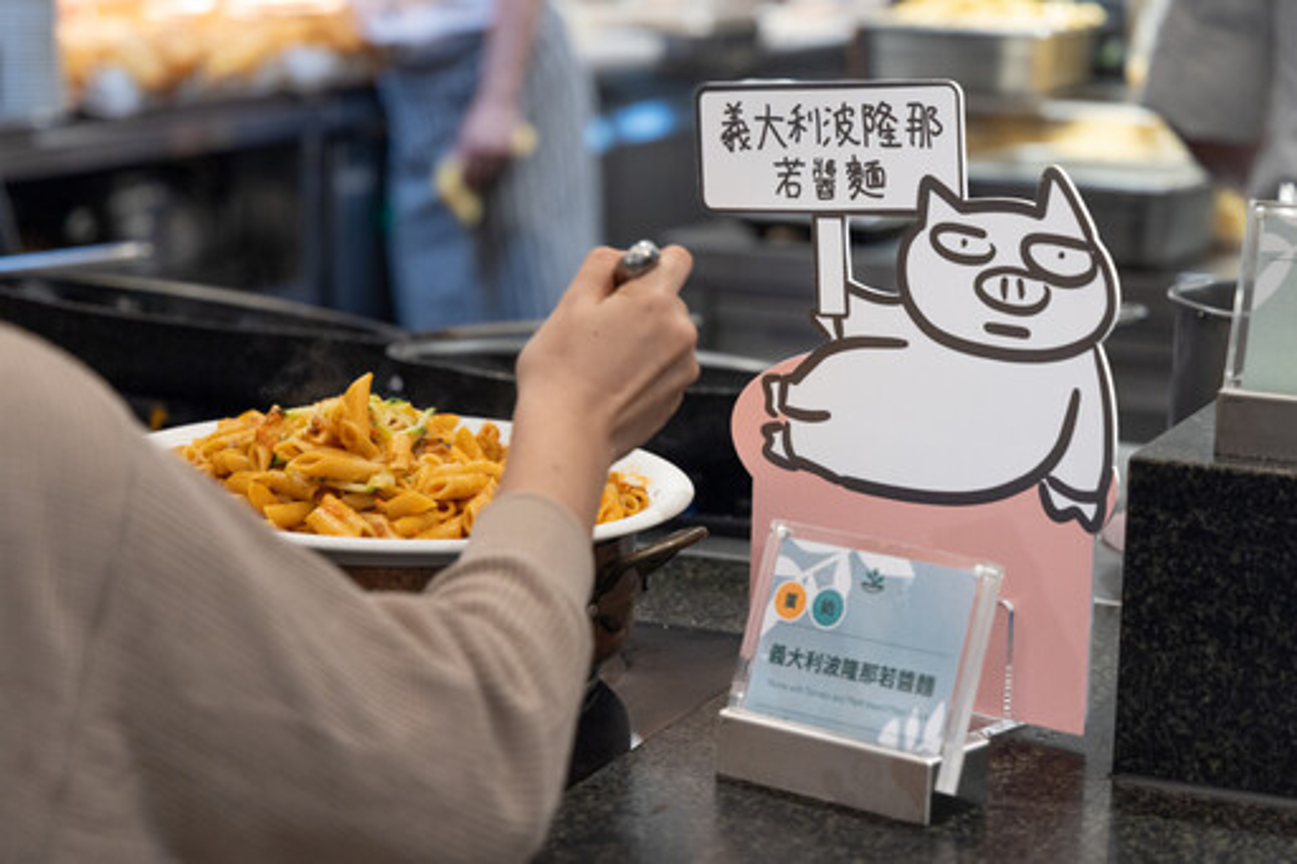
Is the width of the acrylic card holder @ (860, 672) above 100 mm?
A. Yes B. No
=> A
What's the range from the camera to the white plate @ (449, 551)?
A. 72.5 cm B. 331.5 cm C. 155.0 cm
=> C
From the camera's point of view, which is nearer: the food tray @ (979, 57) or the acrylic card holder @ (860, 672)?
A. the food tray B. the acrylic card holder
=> B
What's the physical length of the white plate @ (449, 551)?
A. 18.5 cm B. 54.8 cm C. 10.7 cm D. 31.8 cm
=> D
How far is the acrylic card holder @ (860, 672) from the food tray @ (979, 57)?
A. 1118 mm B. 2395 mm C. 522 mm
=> B
